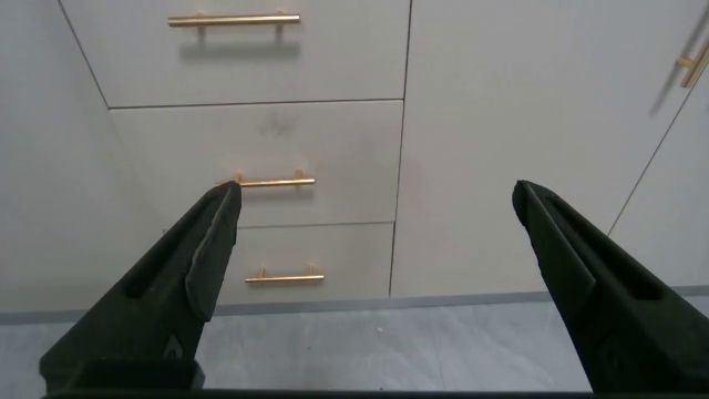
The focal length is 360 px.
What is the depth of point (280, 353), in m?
0.74
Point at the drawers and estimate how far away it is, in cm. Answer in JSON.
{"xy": [260, 67], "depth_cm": 47.0}
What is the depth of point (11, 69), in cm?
45.2
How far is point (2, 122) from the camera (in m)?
0.50
